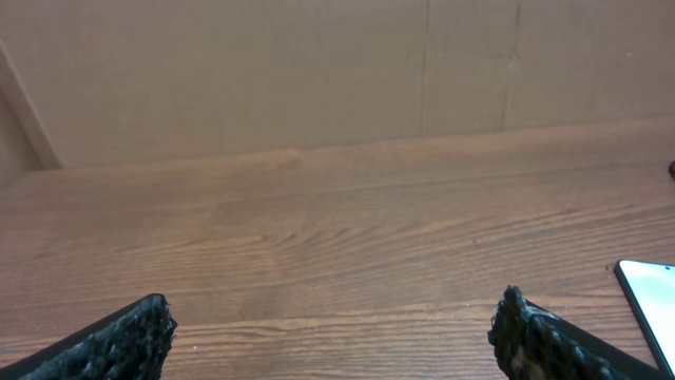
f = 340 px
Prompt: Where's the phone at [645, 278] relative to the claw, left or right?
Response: For the phone at [645, 278], it's right.

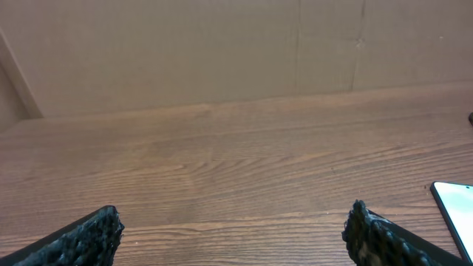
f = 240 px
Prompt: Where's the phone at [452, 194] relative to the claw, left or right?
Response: For the phone at [452, 194], it's right.

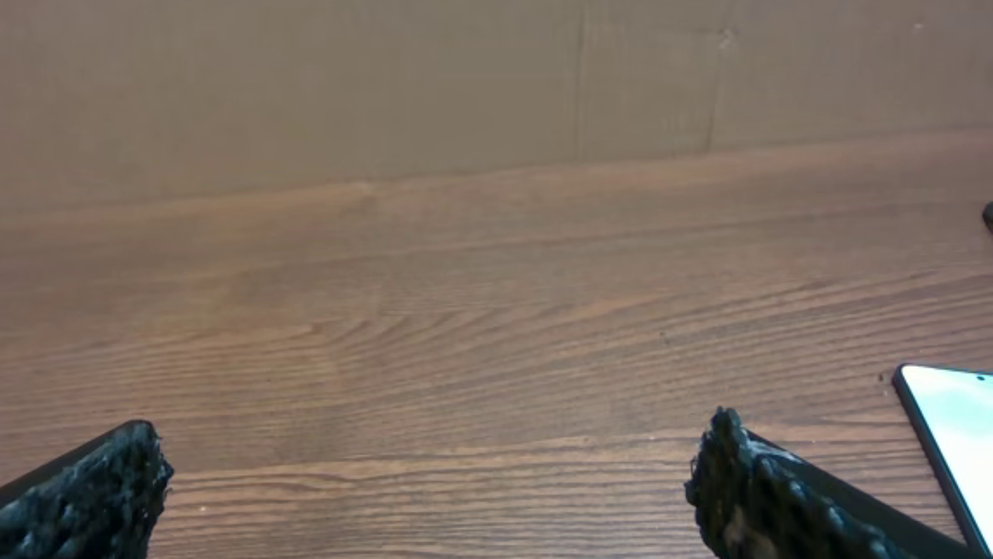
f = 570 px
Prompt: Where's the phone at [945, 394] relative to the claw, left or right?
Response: For the phone at [945, 394], it's right.

